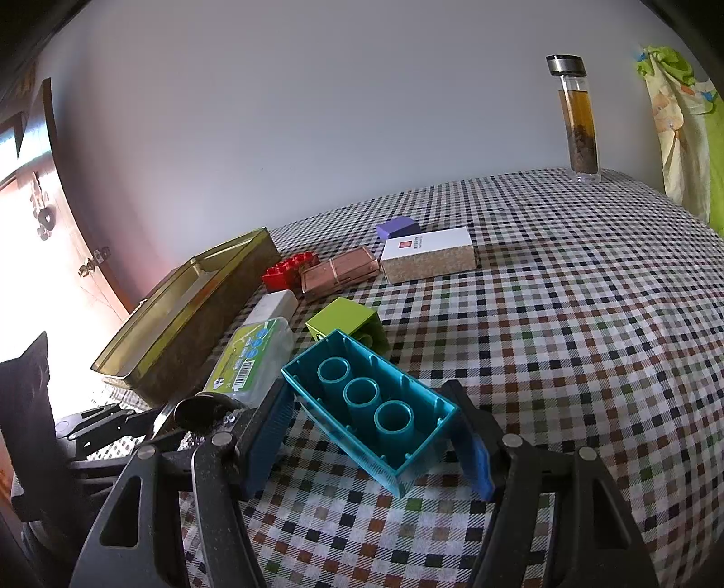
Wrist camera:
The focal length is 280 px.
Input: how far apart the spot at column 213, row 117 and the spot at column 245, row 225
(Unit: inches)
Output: 10.8 in
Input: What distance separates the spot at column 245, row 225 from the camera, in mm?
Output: 585 mm
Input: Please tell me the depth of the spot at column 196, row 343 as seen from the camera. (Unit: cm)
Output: 23.1 cm
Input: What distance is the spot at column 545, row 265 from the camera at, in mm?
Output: 186 mm
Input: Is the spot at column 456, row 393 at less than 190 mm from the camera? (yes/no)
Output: Yes
